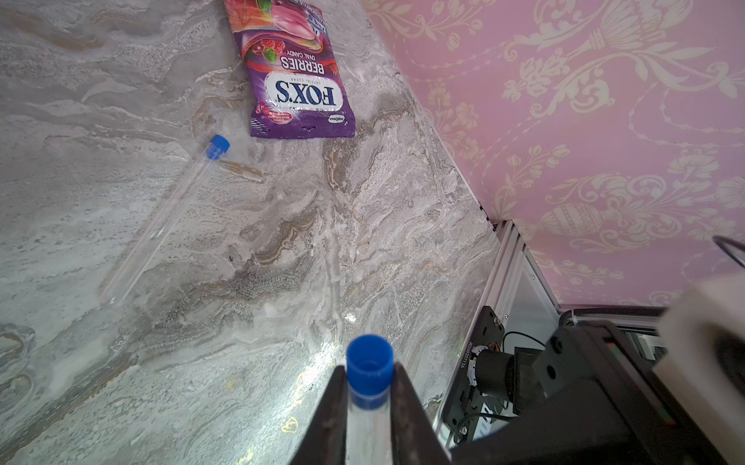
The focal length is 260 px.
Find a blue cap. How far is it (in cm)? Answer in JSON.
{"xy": [368, 351], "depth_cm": 8.7}
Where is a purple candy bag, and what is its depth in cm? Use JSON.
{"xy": [278, 30], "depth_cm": 27.9}
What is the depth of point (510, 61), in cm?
42.0
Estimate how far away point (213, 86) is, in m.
0.269
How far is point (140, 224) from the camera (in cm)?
21.9
